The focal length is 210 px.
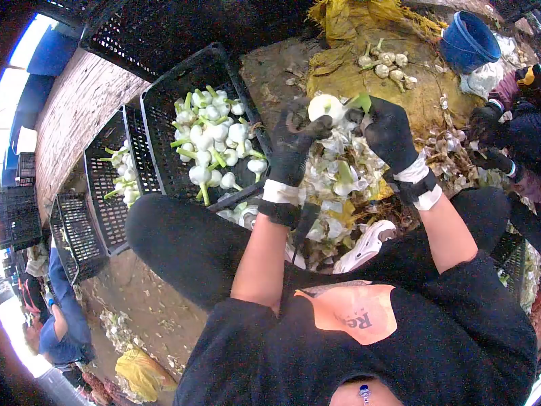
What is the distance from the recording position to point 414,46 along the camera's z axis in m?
0.544

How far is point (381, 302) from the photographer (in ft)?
0.710

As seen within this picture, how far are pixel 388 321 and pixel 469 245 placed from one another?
0.617ft

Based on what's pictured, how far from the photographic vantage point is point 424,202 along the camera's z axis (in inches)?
9.45

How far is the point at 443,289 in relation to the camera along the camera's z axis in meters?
0.205

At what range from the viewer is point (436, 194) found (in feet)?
0.743

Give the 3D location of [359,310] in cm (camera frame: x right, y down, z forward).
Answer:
(11.2, 14.1, 22.6)

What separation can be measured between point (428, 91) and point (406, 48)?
0.226 metres

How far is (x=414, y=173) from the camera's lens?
236 millimetres

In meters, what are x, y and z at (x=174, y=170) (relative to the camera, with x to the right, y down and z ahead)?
(-0.303, -0.098, 0.601)

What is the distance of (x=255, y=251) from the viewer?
0.315 m

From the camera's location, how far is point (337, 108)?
280 millimetres

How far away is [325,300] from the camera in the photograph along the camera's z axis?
10.23 inches

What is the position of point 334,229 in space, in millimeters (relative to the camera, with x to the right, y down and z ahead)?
(191, 80, 605)
